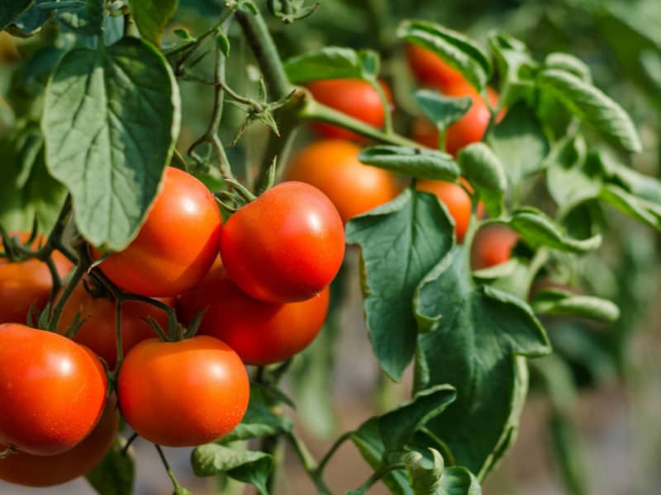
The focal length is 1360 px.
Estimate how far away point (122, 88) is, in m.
0.594
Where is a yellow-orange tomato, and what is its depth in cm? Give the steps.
Location: (343, 176)
Edges: (296, 155), (391, 199)
Size in pixels = √((391 - 296)² + (199 - 155)²) = 105 px
Physical size ≈ 6.5 cm
Depth = focal length × physical size / size in pixels = 1360 × 6.5 / 105 = 84.2 cm
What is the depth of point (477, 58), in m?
0.778
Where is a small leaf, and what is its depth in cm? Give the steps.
Location: (411, 162)
Edges: (359, 153), (458, 169)
Size in pixels = √((458 - 359)² + (169 - 153)²) = 100 px
Physical size ≈ 5.2 cm
Depth = focal length × physical size / size in pixels = 1360 × 5.2 / 100 = 70.7 cm
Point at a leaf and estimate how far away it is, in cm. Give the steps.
Location: (476, 359)
Edges: (463, 248), (489, 469)
Size in pixels = √((489 - 463)² + (469 - 248)²) = 223 px
Physical size ≈ 11.4 cm
Depth = focal length × physical size / size in pixels = 1360 × 11.4 / 223 = 69.5 cm
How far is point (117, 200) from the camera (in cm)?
56.7
